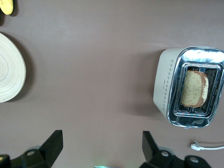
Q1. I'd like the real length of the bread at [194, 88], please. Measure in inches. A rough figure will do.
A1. 4 inches

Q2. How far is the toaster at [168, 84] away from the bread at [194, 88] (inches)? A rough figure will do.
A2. 3 inches

